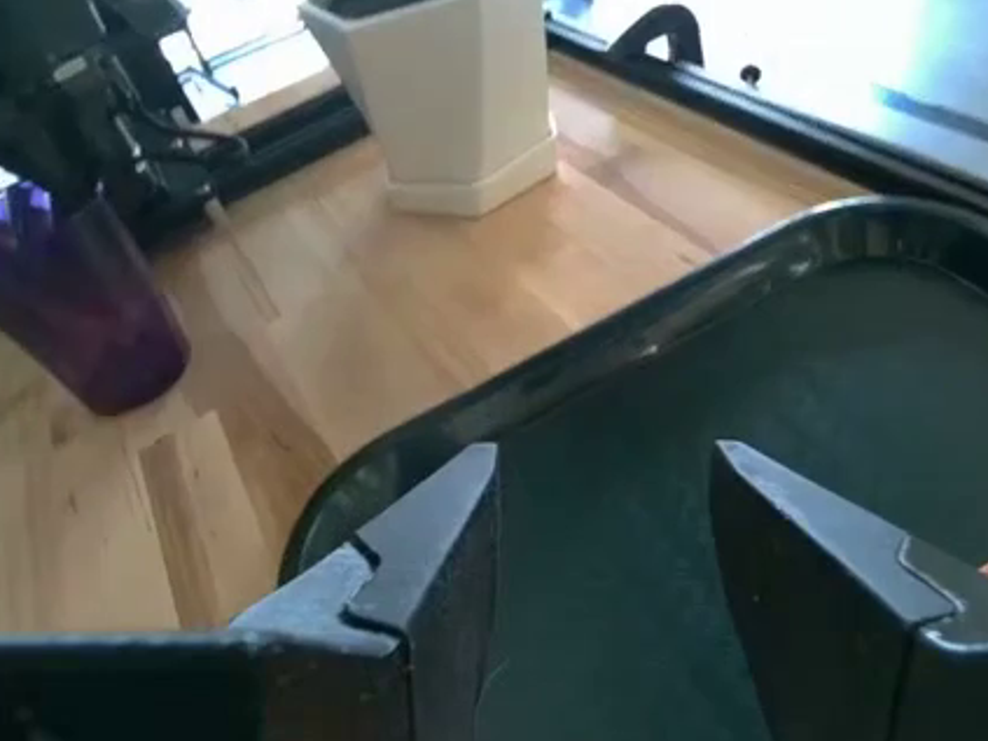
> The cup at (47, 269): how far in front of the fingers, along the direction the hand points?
10.3 in
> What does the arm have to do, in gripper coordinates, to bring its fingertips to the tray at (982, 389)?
6.9 in right, then 2.9 in down, then 7.7 in forward
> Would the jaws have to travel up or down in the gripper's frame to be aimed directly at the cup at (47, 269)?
Down
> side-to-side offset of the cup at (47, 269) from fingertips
10.0 in left
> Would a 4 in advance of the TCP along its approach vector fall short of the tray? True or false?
True
